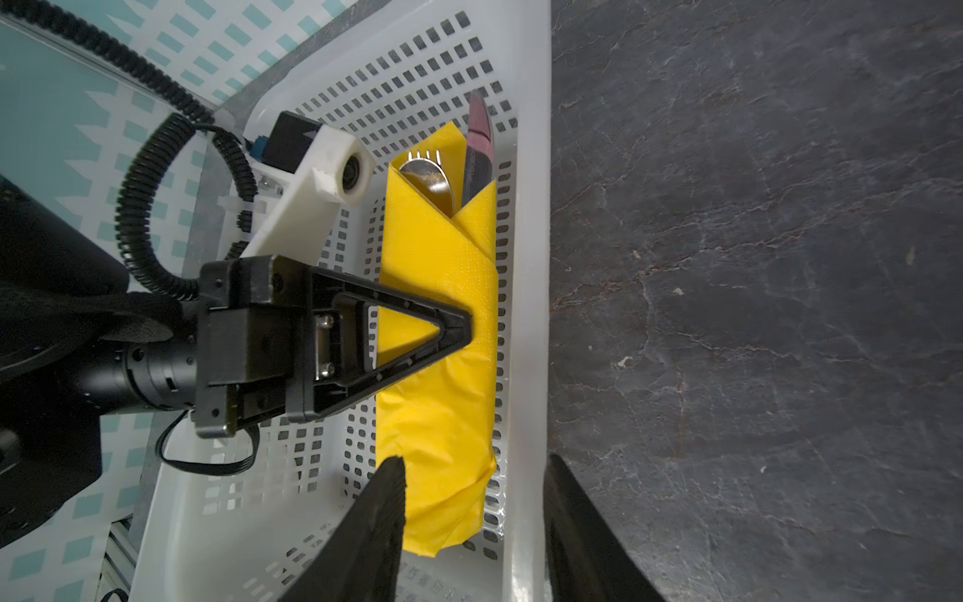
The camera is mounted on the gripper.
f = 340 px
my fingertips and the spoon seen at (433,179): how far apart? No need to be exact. 14 centimetres
